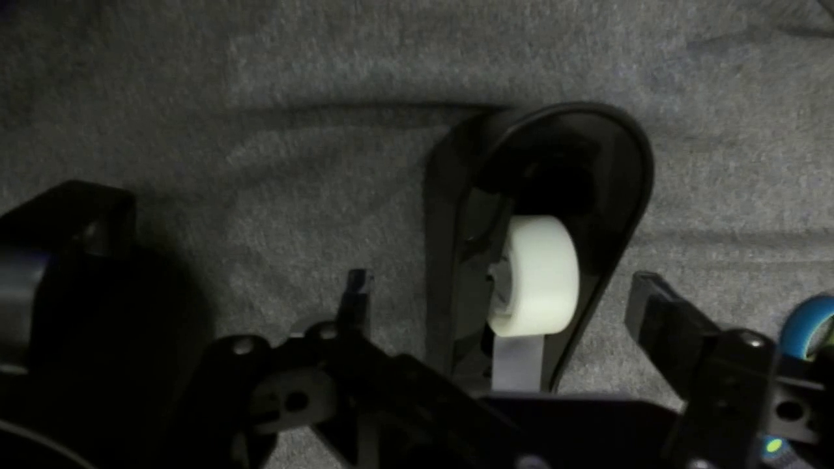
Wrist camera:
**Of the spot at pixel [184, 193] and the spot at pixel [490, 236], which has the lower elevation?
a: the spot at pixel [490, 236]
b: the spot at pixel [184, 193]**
b: the spot at pixel [184, 193]

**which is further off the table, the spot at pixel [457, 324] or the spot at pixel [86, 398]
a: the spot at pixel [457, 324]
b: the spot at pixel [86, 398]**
b: the spot at pixel [86, 398]

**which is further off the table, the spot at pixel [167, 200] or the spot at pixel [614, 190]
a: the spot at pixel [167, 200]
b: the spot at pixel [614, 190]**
b: the spot at pixel [614, 190]

